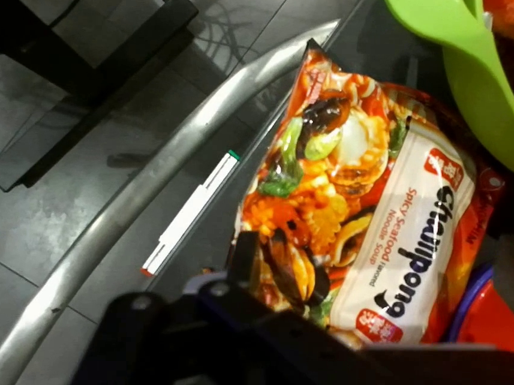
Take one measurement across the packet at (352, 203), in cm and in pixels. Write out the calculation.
Real size ≈ 12.5 cm
Edges: (260, 165), (475, 255)
Size in pixels = sqrt((475 - 260)^2 + (255 - 165)^2) = 233 px
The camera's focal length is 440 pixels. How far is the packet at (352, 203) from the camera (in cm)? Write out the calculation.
Distance from the camera = focal length * real size / size in pixels = 440 * 12.5 / 233 = 23.6 cm
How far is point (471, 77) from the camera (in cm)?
19.5
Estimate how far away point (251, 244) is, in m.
0.143
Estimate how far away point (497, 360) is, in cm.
9.3
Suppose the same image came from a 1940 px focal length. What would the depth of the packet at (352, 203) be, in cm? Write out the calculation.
Distance from the camera = focal length * real size / size in pixels = 1940 * 12.5 / 233 = 104.1 cm
